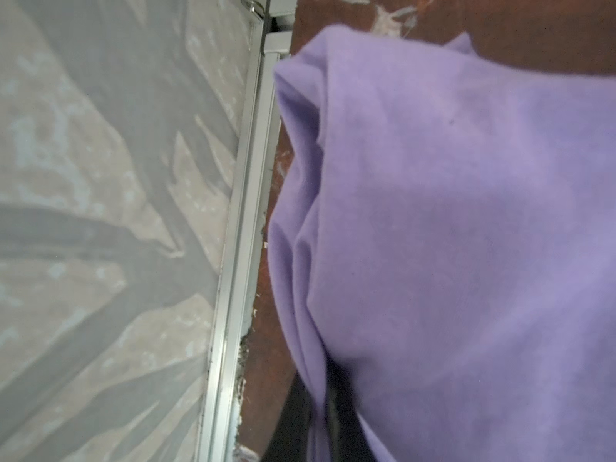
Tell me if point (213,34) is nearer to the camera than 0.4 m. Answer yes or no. Yes
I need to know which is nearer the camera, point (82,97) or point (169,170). Point (82,97) is the nearer one.
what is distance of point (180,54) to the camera Roughly 0.159 m from the viewpoint.
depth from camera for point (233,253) The camera is 0.209 m from point (233,253).
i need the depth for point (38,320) About 0.128 m from the camera.
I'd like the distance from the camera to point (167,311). Somewhere near 0.187 m.
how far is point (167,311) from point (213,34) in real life The distance is about 0.178 m.
